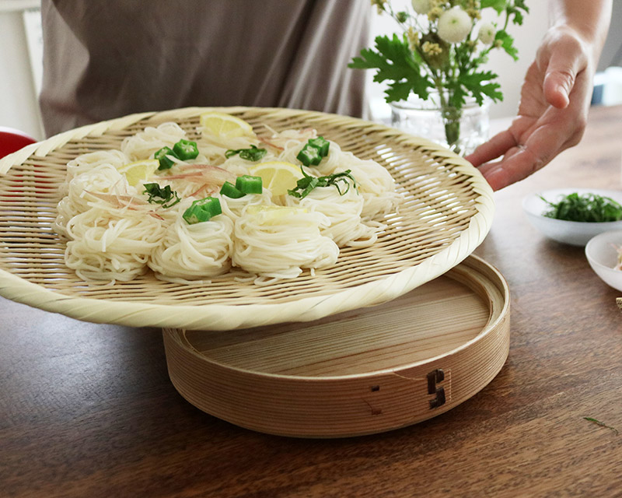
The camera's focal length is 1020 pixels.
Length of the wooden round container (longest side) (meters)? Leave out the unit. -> 0.232
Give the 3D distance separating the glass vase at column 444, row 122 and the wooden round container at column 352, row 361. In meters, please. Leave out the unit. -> 0.303
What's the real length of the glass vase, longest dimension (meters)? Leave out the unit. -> 0.092
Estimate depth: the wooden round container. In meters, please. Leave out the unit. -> 0.724
